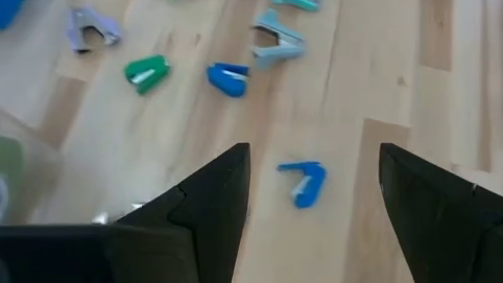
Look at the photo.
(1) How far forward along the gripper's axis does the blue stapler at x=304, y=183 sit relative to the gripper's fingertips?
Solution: 155 mm
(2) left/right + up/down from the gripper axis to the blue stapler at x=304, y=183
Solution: 5 mm right and 114 mm down
